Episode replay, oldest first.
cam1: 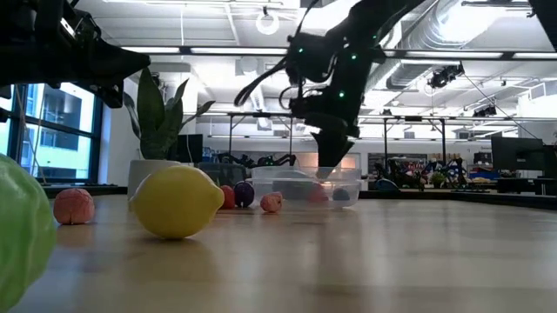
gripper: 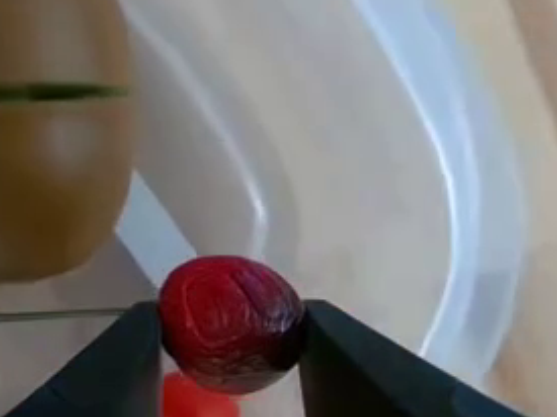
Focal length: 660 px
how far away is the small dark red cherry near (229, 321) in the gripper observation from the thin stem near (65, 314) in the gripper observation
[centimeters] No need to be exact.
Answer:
Estimated: 7 centimetres.
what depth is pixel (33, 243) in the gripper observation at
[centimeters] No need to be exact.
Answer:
Approximately 11 centimetres.
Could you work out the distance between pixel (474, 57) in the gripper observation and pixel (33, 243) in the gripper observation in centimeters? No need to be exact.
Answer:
approx 12 centimetres
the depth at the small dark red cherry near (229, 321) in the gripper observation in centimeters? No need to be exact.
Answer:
Its depth is about 10 centimetres.
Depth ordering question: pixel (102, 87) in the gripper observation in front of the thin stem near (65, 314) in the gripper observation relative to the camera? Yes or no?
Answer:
yes
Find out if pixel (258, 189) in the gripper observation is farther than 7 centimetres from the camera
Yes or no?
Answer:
yes
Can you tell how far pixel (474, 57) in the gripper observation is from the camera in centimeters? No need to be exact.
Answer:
The depth is 18 centimetres.
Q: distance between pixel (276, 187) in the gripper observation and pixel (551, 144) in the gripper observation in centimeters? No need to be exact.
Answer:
About 7 centimetres.
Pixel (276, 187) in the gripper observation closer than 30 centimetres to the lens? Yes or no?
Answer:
yes
